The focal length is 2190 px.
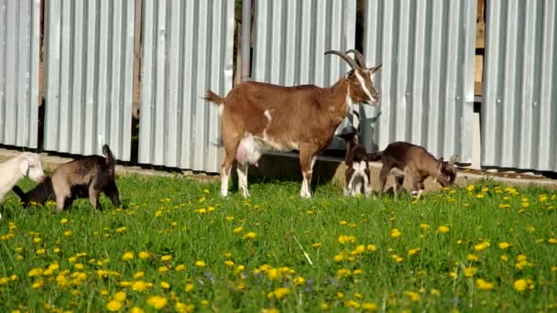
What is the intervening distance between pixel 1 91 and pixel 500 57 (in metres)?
11.5

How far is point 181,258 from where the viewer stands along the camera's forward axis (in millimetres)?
15047

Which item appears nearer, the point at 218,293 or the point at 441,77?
the point at 218,293

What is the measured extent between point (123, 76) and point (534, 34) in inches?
325

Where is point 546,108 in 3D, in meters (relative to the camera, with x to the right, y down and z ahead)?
(2.69, -0.48, 22.00)

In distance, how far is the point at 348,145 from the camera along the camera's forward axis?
77.8 ft

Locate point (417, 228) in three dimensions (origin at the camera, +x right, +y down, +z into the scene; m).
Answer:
(0.99, 0.51, 15.62)

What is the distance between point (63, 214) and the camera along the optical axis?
19.4m

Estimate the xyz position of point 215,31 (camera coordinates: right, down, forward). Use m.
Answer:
(-0.77, -1.54, 26.95)

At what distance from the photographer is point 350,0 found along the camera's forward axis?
24.8 meters

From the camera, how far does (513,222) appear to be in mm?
15953

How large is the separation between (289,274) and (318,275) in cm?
30

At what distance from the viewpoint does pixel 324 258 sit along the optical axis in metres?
14.1

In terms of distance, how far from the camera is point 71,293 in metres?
13.1

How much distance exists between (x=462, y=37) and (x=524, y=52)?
37.9 inches

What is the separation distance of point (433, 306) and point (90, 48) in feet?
62.5

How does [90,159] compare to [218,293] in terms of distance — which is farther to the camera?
[90,159]

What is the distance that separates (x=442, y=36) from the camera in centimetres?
2330

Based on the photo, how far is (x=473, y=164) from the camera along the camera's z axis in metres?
23.3

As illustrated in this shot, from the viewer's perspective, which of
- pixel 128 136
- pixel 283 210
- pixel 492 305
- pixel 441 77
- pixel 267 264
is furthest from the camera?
pixel 128 136

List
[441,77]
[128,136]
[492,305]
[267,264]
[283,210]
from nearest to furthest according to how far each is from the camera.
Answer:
[492,305], [267,264], [283,210], [441,77], [128,136]

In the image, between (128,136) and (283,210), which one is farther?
(128,136)

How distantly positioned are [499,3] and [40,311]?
10880 millimetres
